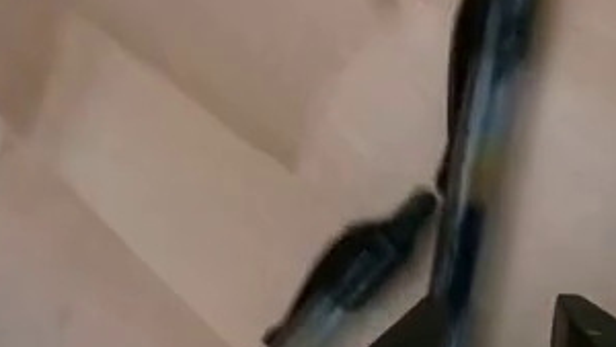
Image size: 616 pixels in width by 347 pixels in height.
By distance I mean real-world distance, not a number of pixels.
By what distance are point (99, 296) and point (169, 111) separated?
63 mm

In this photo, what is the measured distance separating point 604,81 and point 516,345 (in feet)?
0.176

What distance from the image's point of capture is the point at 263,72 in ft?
0.569

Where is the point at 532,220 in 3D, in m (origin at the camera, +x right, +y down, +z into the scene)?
(0.043, 0.009, 0.123)

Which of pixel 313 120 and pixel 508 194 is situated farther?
pixel 313 120

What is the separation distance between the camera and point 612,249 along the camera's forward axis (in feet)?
0.370

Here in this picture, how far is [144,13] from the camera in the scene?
206mm

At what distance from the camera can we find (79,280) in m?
0.223

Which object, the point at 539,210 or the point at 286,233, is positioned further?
the point at 286,233

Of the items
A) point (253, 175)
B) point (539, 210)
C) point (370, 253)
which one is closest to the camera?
point (539, 210)

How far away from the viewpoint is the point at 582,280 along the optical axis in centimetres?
11.6

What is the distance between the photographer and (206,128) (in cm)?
18.7

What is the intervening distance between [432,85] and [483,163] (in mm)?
22

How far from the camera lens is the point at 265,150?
0.172 m

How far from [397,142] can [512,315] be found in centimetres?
4.5

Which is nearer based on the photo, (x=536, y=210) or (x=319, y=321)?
(x=536, y=210)

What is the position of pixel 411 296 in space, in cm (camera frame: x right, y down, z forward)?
(2.3, 2.7, 14.1)

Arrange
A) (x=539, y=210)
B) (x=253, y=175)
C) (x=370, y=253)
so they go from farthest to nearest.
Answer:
1. (x=253, y=175)
2. (x=370, y=253)
3. (x=539, y=210)

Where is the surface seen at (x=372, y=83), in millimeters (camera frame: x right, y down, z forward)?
(15, -20, 151)

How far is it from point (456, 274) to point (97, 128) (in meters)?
0.132

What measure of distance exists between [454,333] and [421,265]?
0.053 ft

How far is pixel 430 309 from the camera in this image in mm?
96

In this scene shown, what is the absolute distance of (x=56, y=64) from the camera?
235mm
